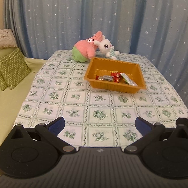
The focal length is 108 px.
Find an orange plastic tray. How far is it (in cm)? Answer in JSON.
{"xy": [138, 68], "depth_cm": 55.4}
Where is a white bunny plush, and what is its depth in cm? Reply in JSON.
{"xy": [107, 48], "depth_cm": 64.9}
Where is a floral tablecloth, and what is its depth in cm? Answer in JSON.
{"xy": [74, 98], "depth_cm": 43.9}
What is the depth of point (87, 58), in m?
0.64
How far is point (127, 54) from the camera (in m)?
0.86
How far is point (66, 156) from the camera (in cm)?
5.1
